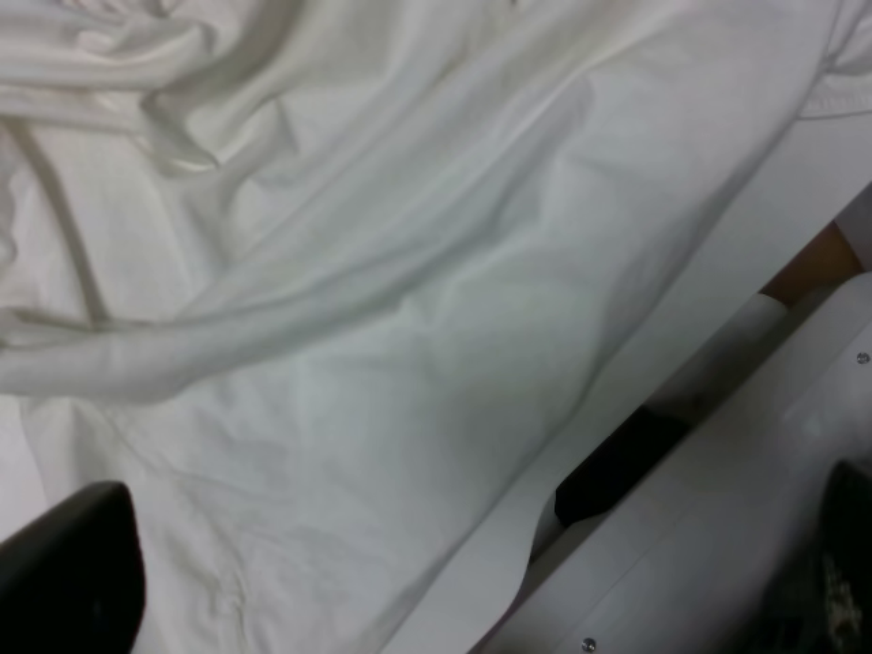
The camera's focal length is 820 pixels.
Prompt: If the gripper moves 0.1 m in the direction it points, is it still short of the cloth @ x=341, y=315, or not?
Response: Yes

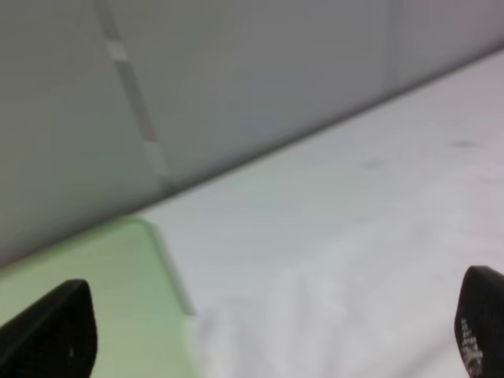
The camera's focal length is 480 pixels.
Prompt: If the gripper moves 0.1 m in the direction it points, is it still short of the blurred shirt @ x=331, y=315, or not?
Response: Yes

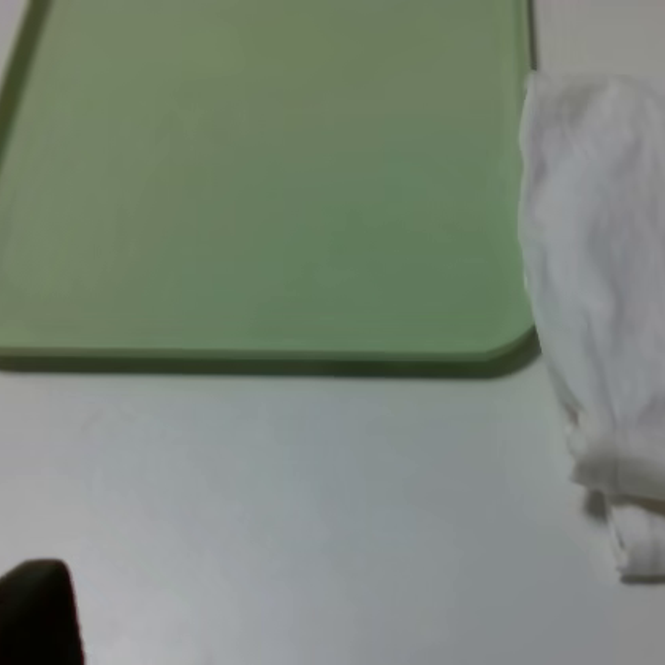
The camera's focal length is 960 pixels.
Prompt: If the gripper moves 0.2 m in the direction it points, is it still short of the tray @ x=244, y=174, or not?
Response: Yes

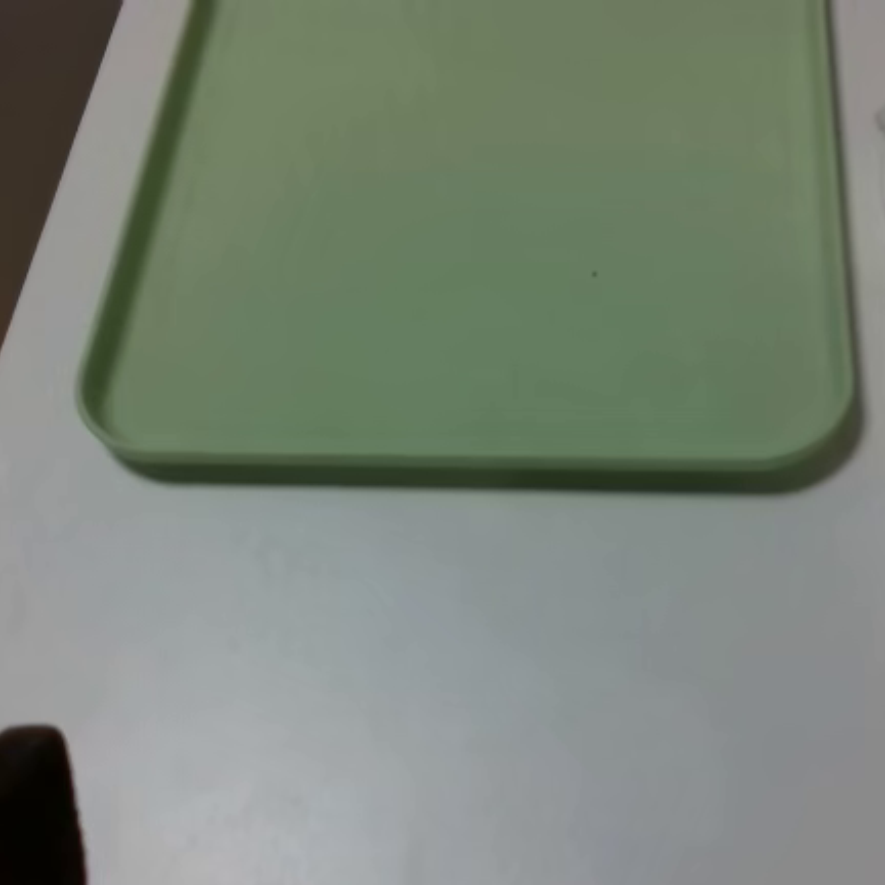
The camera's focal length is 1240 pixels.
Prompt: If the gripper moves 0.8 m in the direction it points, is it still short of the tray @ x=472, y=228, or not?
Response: No

